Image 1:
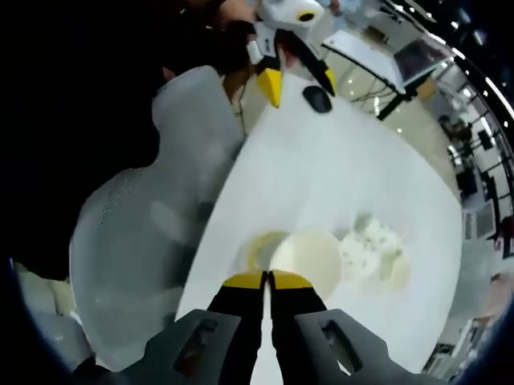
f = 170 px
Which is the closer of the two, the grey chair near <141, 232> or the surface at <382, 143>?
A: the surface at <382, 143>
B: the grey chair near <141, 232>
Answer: B: the grey chair near <141, 232>
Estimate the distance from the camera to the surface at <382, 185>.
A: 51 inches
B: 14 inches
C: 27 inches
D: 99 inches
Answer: B: 14 inches
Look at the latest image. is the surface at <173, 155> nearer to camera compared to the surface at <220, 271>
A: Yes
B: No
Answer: A: Yes
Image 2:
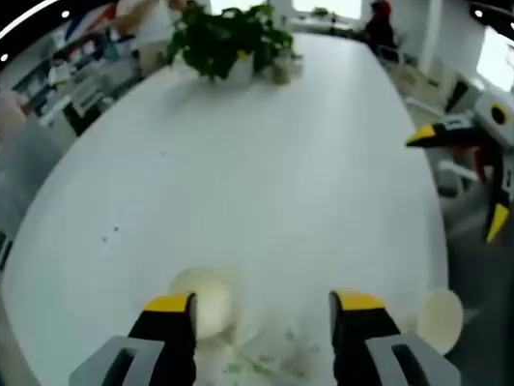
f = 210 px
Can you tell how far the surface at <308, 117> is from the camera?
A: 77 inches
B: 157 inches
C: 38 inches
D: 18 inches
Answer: D: 18 inches
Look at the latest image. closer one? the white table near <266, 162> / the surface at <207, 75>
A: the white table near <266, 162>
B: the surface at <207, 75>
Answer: A: the white table near <266, 162>
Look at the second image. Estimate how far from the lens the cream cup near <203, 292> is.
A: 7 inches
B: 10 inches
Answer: A: 7 inches
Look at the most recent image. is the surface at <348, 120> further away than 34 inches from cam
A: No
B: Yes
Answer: A: No
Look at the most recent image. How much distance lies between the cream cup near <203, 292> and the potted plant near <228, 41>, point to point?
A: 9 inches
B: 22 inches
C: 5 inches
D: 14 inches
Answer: B: 22 inches
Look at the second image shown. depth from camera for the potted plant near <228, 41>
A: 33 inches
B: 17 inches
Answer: B: 17 inches
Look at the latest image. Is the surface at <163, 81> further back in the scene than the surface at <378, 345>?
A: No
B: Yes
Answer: B: Yes
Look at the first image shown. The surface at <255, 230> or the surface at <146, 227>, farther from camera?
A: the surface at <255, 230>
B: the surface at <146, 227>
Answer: A: the surface at <255, 230>
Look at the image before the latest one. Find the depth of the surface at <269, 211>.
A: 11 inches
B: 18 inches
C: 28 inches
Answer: A: 11 inches
